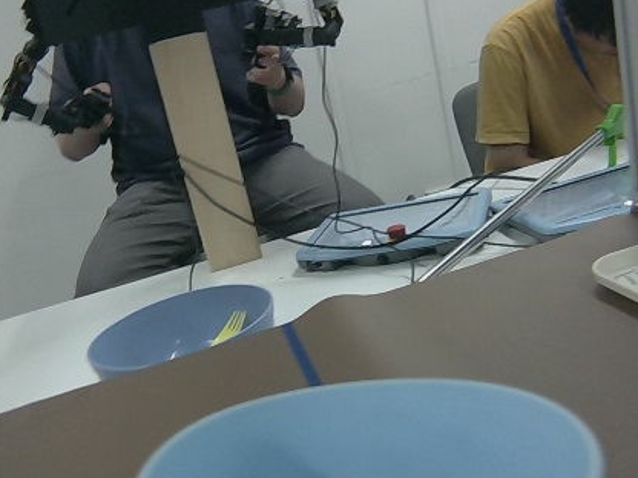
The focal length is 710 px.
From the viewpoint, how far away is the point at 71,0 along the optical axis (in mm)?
1091

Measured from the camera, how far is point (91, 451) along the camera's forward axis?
1.685ft

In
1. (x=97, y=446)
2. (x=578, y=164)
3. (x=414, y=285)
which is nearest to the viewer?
(x=97, y=446)

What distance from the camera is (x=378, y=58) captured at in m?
2.543

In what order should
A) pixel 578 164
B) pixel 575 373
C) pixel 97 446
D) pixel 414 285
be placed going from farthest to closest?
pixel 578 164
pixel 414 285
pixel 97 446
pixel 575 373

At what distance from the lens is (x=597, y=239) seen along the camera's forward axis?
0.674 meters

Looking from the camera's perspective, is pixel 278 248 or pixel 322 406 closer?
pixel 322 406

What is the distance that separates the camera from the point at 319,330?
0.623 meters

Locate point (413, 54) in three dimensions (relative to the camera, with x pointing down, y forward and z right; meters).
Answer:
(-0.666, 2.563, 0.340)

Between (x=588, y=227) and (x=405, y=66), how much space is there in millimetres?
1963

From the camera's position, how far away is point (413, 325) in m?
0.590

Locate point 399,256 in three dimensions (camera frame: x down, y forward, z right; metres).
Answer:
(0.026, 1.032, 0.117)

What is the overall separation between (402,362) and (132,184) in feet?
3.894

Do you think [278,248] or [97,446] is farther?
[278,248]

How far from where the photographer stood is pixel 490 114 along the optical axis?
5.429ft

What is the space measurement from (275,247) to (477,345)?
776mm

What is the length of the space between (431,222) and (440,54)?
164.9 centimetres

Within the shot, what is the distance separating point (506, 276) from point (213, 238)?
668mm

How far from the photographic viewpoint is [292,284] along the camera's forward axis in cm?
107.0

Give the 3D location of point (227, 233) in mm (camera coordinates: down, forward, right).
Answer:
(-9, 1213, -155)

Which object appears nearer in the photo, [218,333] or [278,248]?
[218,333]

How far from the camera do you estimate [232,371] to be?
0.587 metres

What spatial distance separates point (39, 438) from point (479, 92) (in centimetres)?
137.9
